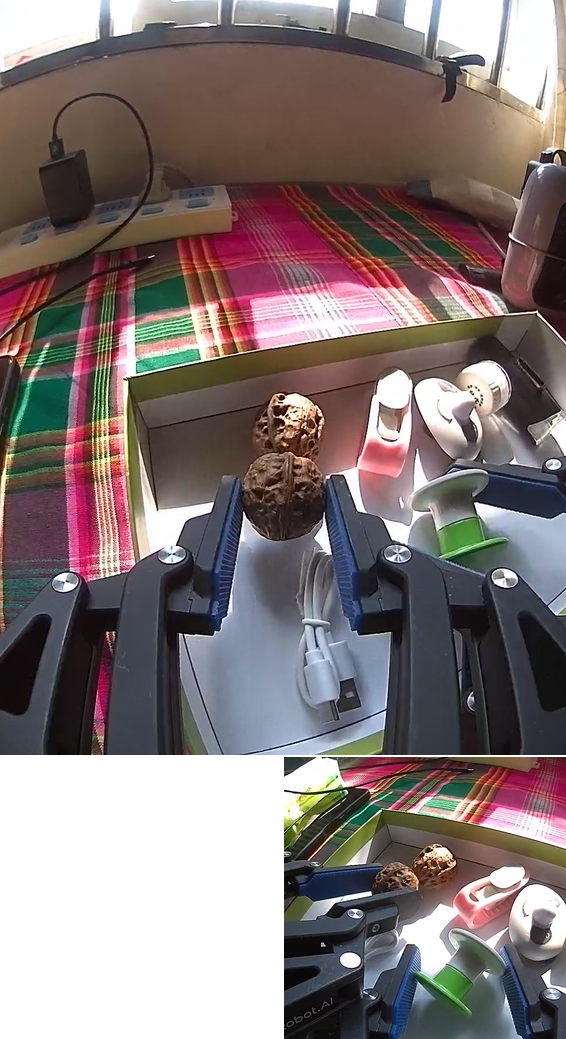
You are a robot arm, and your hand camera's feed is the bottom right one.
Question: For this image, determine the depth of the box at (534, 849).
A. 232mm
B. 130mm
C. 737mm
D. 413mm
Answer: B

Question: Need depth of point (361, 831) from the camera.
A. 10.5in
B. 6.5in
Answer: B

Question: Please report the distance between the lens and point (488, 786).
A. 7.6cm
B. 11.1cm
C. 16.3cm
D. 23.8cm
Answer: D

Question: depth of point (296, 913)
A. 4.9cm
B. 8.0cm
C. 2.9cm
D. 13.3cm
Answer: D

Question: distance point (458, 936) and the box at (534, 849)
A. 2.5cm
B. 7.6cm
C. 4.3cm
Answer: B

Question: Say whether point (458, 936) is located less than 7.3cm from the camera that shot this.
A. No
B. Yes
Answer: A

